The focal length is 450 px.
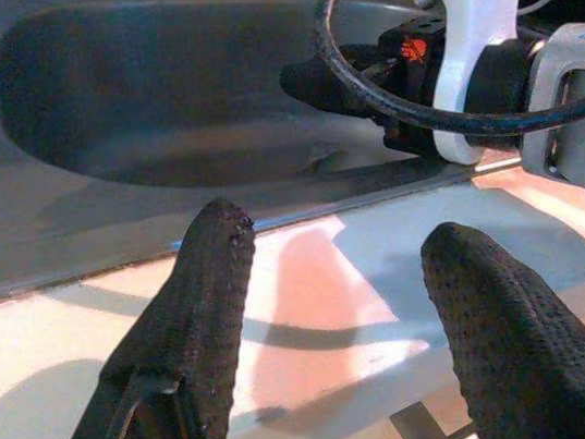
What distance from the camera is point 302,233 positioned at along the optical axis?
0.167m

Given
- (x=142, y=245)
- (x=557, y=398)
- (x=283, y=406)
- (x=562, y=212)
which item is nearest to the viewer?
(x=557, y=398)

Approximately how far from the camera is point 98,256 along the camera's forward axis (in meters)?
0.144

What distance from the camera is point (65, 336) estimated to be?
12.3cm

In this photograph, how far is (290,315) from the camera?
0.139m

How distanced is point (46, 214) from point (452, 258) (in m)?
0.143

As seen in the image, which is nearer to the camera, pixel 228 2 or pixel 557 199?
pixel 557 199

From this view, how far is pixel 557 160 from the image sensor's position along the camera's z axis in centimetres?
17.3

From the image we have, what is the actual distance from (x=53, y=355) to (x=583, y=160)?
190mm

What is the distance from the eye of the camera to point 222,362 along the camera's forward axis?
6.9cm

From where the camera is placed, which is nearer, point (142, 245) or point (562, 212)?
point (142, 245)

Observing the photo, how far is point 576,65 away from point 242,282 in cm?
14.4

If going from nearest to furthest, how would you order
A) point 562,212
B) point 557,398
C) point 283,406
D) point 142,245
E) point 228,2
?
point 557,398, point 283,406, point 142,245, point 562,212, point 228,2

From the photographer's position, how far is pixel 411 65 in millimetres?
192

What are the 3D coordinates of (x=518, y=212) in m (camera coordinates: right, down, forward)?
(0.104, -0.003, 0.199)

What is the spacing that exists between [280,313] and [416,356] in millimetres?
45

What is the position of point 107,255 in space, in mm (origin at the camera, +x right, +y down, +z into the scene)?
(-61, 12, 144)

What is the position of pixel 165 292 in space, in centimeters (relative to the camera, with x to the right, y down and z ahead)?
(-2.1, 1.2, 7.1)

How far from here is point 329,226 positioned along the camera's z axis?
17.3 centimetres

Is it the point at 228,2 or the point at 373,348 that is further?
the point at 228,2

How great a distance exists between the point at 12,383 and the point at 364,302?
10.3 centimetres

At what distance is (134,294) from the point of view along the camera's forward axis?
135 millimetres

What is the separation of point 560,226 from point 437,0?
0.114m
